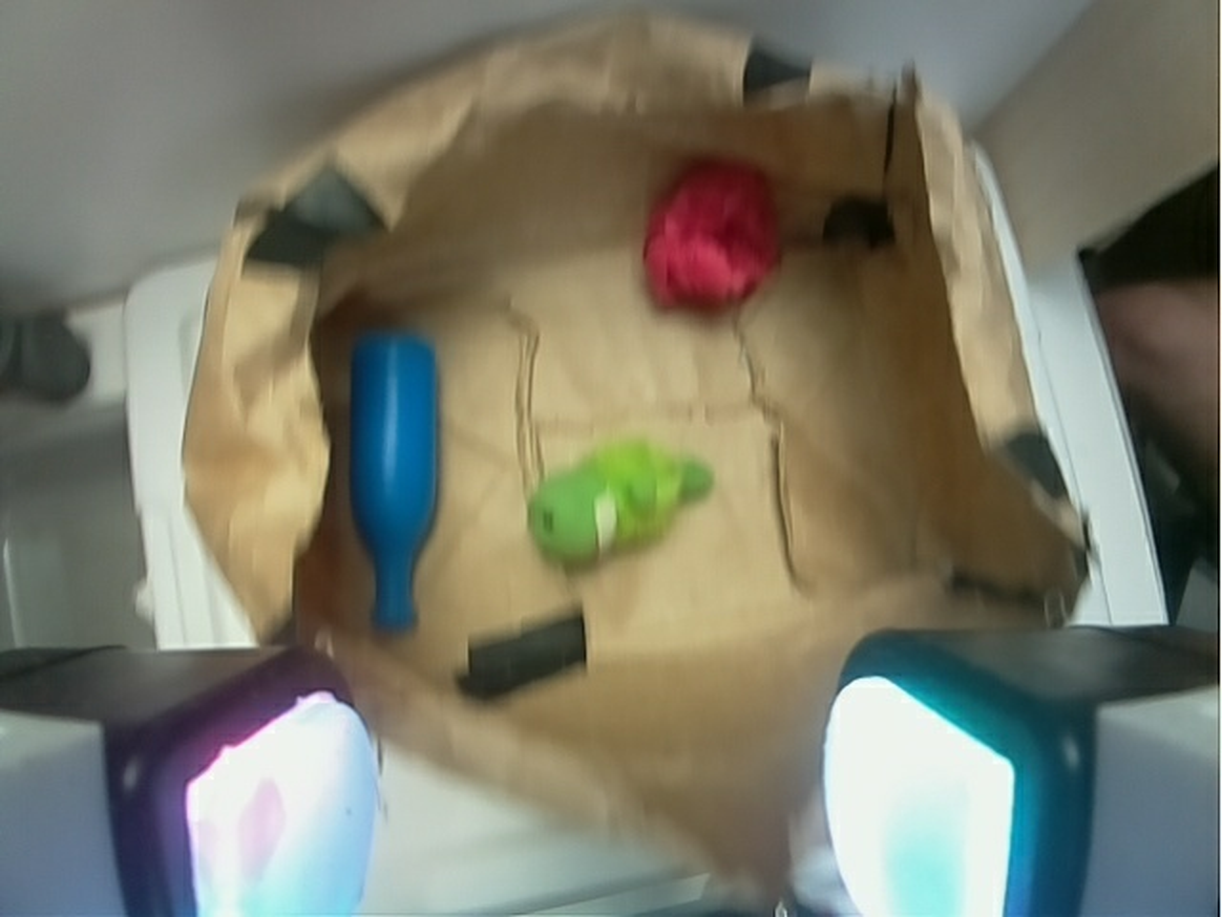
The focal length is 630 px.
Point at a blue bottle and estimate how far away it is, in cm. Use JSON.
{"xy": [392, 363], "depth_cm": 24.3}
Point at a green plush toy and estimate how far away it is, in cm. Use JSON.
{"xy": [613, 501], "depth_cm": 23.4}
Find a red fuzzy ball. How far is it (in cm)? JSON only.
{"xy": [711, 243], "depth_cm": 24.7}
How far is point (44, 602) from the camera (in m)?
0.269
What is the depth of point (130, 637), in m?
0.268
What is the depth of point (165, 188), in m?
0.234
